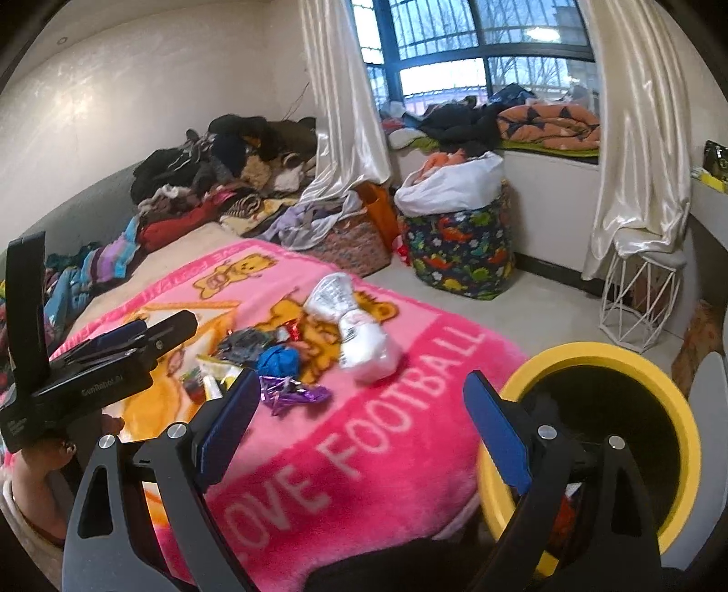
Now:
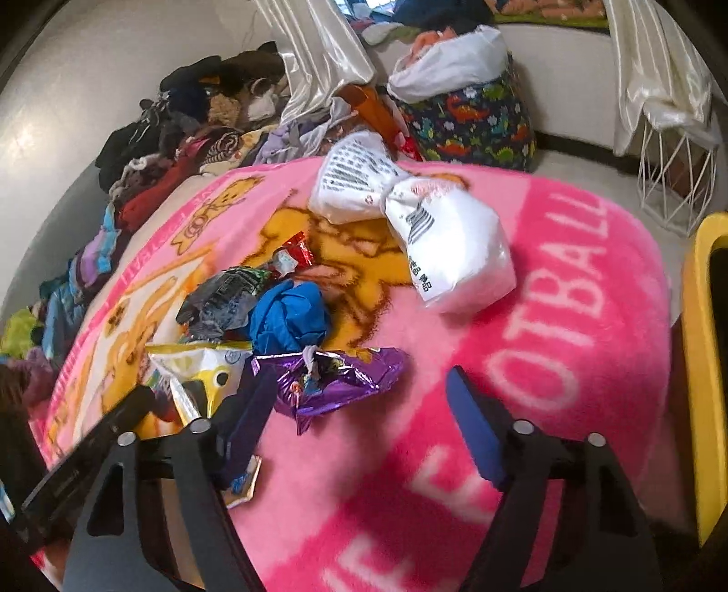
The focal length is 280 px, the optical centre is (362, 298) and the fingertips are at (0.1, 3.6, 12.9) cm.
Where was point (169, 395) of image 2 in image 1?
[200, 384]
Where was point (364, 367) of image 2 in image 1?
[310, 391]
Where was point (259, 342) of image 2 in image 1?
[262, 370]
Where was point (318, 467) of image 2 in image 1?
[276, 433]
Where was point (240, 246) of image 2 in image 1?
[255, 313]
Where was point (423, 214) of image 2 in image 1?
[353, 331]
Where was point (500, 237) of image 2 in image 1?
[387, 350]
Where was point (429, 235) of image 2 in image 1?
[352, 341]
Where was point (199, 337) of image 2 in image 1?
[229, 359]
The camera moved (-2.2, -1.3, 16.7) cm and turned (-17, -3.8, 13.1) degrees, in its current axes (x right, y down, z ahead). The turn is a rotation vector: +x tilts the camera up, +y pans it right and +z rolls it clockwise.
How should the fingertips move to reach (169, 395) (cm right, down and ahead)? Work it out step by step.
Match in image 1: (200, 384)
Lens distortion: too large to triangulate
Depth by eye ≈ 15.1 cm
Right of the camera ≈ -13.3 cm
Down from the camera ≈ 6.7 cm
From the fingertips = (right, down, depth) - fingertips = (-13.3, 6.7, 15.1) - (0.1, 3.6, 12.9) = (-13.4, 3.1, 2.2) cm
Would the fingertips close on that exact spot? no
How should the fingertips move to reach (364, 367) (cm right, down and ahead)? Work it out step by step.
Match in image 1: (310, 391)
Lens distortion: too large to triangulate
Depth by eye ≈ 12.8 cm
Right of the camera = (x - centre x) * depth / focal length = (364 - 362) * 12.8 / 280 = 0.1 cm
Down from the camera = (y - centre y) * depth / focal length = (367 - 298) * 12.8 / 280 = 3.2 cm
From the fingertips = (right, down, depth) - fingertips = (0.1, 3.2, 12.8) - (0.1, 3.6, 12.9) = (0.0, -0.4, -0.1) cm
Would the fingertips close on that exact spot? yes
